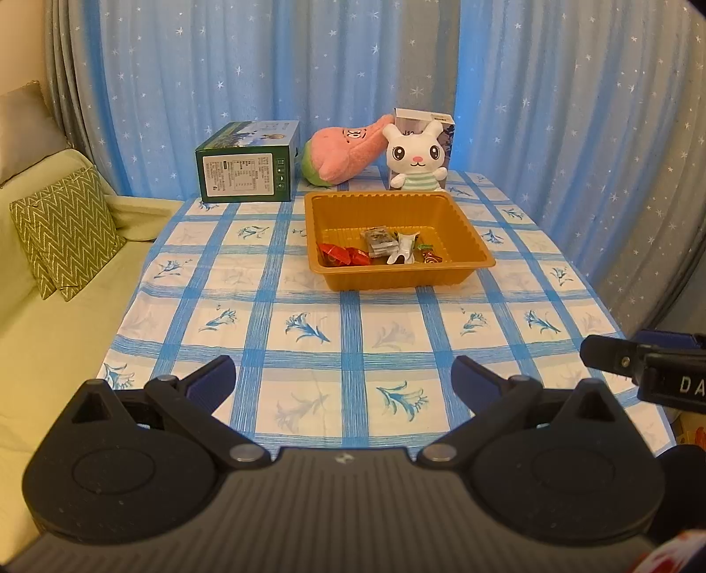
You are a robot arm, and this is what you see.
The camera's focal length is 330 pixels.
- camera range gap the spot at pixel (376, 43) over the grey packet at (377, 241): 23.4 cm.
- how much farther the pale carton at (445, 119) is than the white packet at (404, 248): 12.7 cm.
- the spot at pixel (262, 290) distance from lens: 47.4 cm.
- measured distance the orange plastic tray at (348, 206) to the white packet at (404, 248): 13.1 cm.
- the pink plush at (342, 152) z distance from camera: 68.4 cm.
